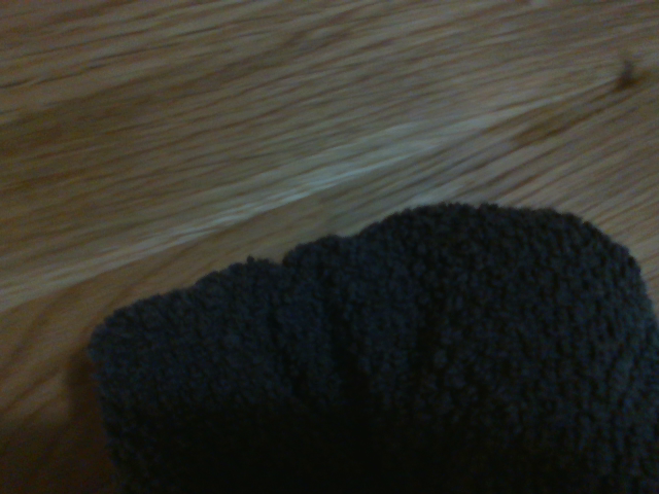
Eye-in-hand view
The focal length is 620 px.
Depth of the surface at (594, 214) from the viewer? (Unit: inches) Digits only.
7.0
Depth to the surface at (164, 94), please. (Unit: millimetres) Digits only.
169
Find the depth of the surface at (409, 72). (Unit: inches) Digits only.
7.0
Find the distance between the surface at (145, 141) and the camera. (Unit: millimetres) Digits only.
166
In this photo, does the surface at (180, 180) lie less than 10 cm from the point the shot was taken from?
No.
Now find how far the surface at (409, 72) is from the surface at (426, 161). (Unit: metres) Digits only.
0.026
